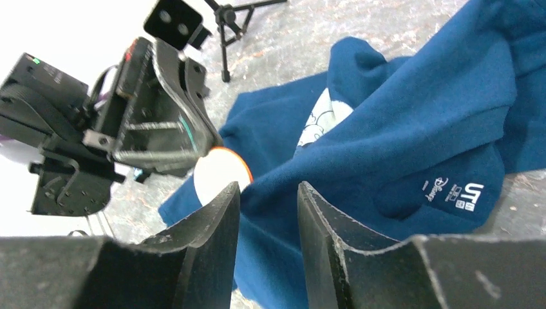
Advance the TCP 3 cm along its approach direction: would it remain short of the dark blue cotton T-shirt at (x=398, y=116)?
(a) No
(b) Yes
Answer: (b) Yes
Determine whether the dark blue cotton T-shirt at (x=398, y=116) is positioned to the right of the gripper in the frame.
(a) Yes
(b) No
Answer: (a) Yes
